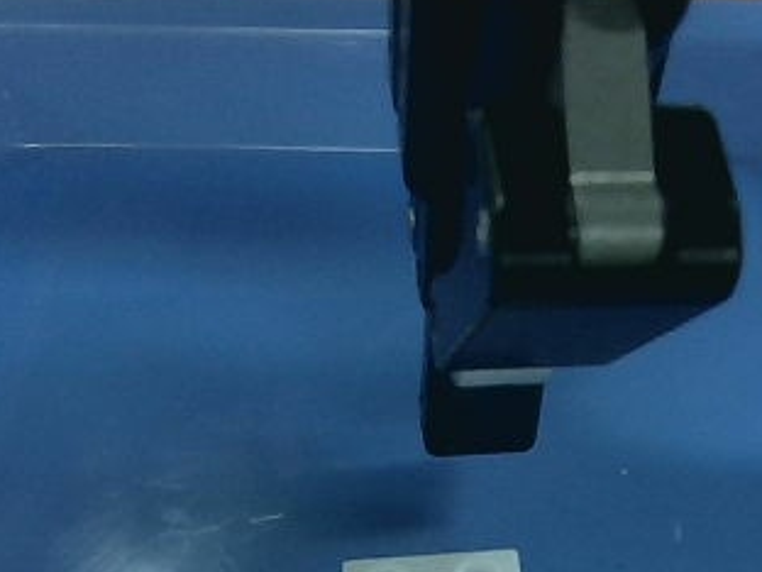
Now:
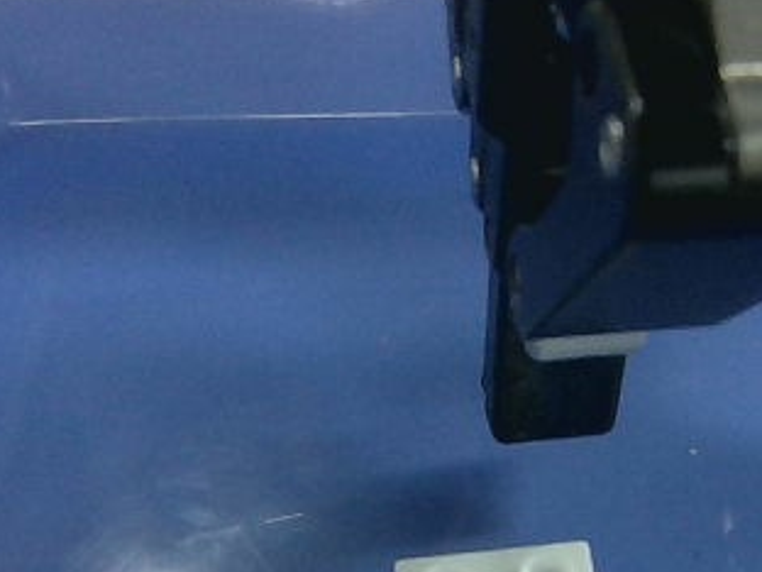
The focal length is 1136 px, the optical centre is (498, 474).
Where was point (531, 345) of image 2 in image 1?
[452, 374]
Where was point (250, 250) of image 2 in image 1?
[228, 270]
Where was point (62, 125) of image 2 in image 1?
[59, 149]
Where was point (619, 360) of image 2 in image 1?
[536, 387]
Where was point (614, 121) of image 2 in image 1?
[484, 211]
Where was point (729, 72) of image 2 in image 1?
[575, 178]
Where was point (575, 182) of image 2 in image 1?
[465, 251]
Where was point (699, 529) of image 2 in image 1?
[624, 538]
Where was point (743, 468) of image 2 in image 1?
[668, 483]
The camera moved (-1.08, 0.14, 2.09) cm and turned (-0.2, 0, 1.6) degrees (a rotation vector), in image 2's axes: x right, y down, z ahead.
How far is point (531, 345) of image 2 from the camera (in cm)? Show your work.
Match in image 1: (452, 374)
Lens distortion: small
Corrected for the turn = (452, 374) rotated by (0.2, 0, -1.6) degrees = (449, 371)
Shift in x = 449 − 531 = -82 px
Pixels from centre = 449 − 498 = -49 px
Depth = (focal length × move right − pixels from centre × move ahead) / shift = (1136 × (-1.08) − (-49) × 2.09) / (-82) = (-1226.88 − (-102.41)) / (-82) = -1124.47 / (-82) = 13.7 cm
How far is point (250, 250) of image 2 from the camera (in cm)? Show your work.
Match in image 1: (228, 270)
Lens distortion: small
Corrected for the turn = (228, 270) rotated by (0.2, 0, -1.6) degrees = (222, 274)
Shift in x = 222 − 250 = -28 px
Pixels from centre = 222 − 498 = -276 px
Depth = (focal length × move right − pixels from centre × move ahead) / shift = (1136 × (-1.08) − (-276) × 2.09) / (-28) = (-1226.88 − (-576.84)) / (-28) = -650.04 / (-28) = 23.2 cm
